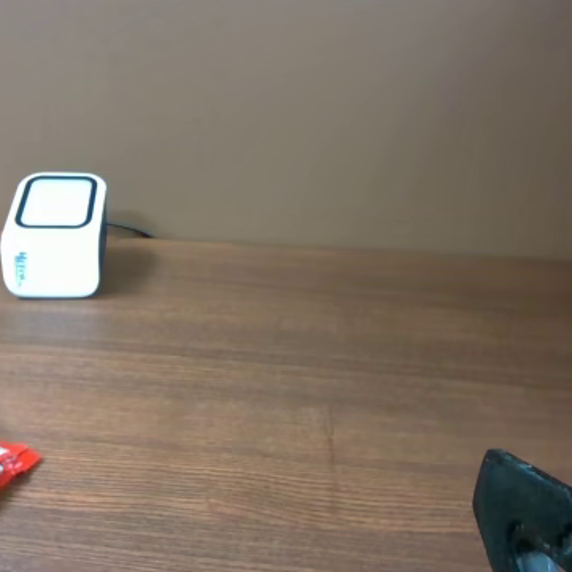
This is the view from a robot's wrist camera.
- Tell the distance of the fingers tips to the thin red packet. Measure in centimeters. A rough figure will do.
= 26
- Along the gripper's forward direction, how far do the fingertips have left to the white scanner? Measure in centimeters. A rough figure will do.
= 38
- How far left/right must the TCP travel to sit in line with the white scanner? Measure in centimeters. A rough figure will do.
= left: 16
